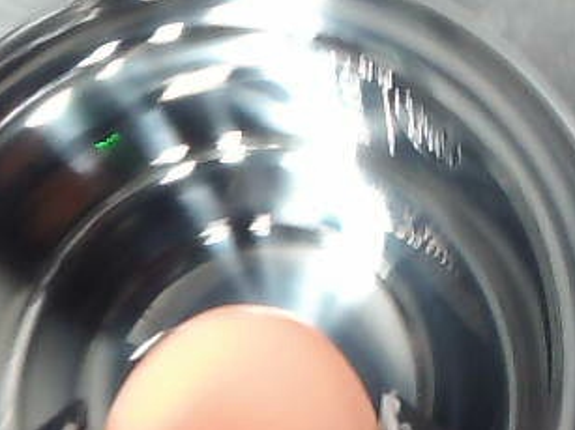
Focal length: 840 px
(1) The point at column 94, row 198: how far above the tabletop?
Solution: approximately 85 mm
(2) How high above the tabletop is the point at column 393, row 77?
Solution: approximately 117 mm
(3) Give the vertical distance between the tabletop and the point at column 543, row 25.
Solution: approximately 0 mm
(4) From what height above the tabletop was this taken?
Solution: approximately 351 mm
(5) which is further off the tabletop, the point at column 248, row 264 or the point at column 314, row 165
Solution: the point at column 314, row 165
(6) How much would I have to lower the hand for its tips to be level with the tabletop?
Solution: approximately 222 mm
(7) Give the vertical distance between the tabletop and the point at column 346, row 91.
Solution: approximately 106 mm
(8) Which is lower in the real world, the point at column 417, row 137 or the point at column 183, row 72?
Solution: the point at column 417, row 137
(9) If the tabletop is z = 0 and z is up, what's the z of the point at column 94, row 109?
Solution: approximately 123 mm
